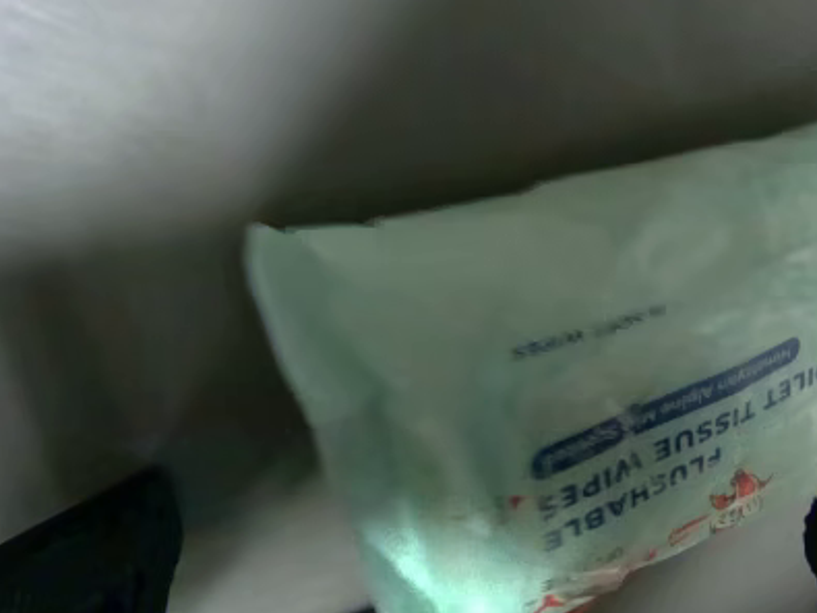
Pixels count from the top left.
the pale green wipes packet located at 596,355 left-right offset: 1.6 centimetres right
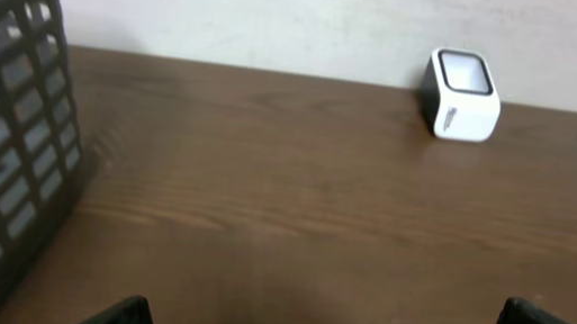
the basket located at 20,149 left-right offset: 18.3 centimetres left
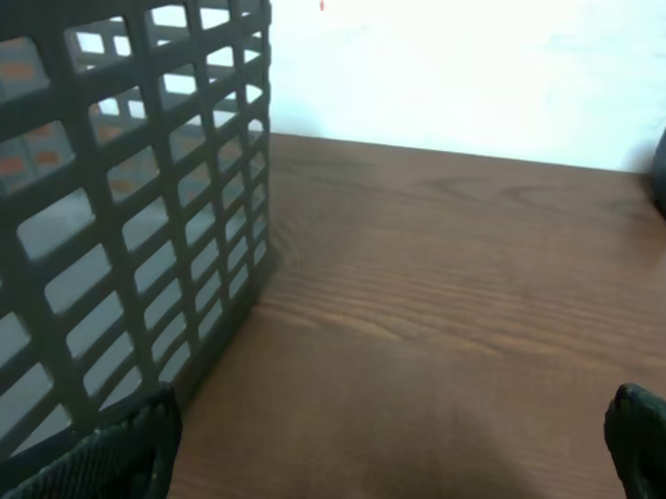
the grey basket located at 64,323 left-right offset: 10.5 centimetres left
